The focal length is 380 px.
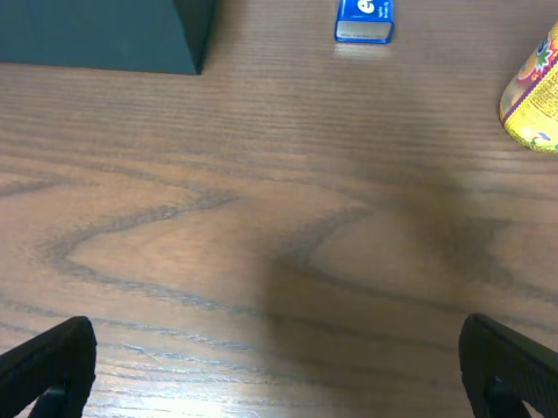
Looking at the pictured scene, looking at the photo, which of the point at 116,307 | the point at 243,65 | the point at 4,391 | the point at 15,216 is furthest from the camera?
the point at 243,65

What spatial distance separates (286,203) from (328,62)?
0.11 m

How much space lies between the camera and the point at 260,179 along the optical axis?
0.751ft

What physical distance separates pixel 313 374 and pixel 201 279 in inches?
3.00

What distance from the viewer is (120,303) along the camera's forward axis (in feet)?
0.67

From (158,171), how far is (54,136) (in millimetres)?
80

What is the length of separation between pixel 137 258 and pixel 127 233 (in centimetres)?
1.7

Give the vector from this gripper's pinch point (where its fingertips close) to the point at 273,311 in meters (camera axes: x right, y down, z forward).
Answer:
(-0.001, 0.020, 0.104)

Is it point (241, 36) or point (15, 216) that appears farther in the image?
point (241, 36)

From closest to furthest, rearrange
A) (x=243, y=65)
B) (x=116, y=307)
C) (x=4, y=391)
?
1. (x=4, y=391)
2. (x=116, y=307)
3. (x=243, y=65)

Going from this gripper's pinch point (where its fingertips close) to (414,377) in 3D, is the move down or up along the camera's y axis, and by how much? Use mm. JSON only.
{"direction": "down", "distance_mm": 48}

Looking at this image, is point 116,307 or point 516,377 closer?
point 516,377

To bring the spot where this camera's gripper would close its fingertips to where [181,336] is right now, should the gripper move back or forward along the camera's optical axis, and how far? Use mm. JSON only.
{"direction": "forward", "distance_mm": 101}

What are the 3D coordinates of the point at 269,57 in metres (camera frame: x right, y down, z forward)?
(-0.007, -0.107, 0.265)

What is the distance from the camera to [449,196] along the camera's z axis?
221 millimetres

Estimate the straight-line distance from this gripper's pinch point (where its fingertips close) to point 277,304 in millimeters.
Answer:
107

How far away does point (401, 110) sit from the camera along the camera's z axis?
0.803 ft

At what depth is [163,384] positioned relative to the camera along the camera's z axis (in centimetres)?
18.7

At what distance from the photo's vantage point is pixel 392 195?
22.2 centimetres

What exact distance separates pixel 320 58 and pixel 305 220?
4.78 inches

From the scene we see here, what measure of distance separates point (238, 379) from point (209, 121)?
0.16 m

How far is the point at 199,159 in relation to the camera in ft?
0.77

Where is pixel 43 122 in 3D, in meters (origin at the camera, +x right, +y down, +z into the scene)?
(-0.159, -0.059, 0.250)

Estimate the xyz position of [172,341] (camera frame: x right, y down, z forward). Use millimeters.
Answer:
(-55, 69, 195)

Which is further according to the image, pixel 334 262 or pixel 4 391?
pixel 334 262

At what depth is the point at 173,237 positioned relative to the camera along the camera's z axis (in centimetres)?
21.6

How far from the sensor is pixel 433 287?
0.20m
